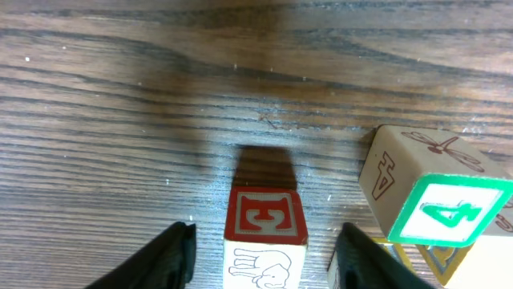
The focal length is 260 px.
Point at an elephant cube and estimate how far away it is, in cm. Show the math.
Pixel: (266, 234)
Edge pixels: (224, 238), (307, 238)
Size in pixels = 307 - 224 = 83 px
Real size ≈ 2.9 cm
Distance = focal length × real size / size in pixels = 260 × 2.9 / 83 = 9.1 cm
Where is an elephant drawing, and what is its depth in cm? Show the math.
Pixel: (260, 265)
Edge pixels: (229, 267), (288, 270)
Size in pixels = √((288 - 229)² + (270 - 267)²) = 59 px
Real size ≈ 2.1 cm
Distance = focal length × real size / size in pixels = 260 × 2.1 / 59 = 9.3 cm
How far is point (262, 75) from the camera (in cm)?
9.0
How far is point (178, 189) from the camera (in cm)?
11.5
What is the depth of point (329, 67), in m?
0.089
